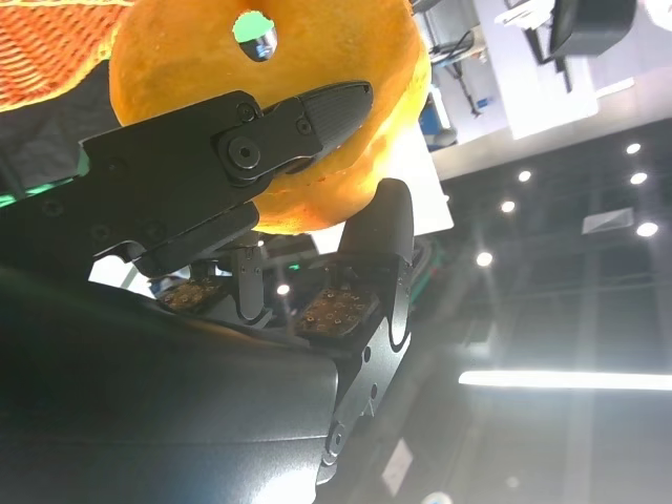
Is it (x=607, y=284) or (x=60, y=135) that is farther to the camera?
(x=607, y=284)

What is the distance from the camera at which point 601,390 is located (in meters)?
2.517

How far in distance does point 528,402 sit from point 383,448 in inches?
43.81

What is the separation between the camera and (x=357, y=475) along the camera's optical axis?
2.998m

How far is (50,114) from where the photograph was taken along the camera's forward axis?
0.791m

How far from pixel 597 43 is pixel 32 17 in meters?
0.403

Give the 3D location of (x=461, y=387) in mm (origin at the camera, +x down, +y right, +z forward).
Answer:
(1070, 944, 3169)

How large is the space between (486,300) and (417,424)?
1366 mm

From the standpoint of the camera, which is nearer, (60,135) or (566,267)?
(60,135)

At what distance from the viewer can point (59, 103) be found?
2.640 feet

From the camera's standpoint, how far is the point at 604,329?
113.91 inches

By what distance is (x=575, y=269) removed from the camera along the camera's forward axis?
3503 millimetres

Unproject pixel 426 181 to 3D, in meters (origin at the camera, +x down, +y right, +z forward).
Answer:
(-0.438, 0.540, 2.553)

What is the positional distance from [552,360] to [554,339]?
0.198 metres

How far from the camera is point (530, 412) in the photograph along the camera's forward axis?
2668 mm

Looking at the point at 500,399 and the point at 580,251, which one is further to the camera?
the point at 580,251

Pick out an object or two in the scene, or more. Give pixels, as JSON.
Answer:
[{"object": "bread", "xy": [273, 96]}]

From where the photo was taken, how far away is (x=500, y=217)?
186.67 inches
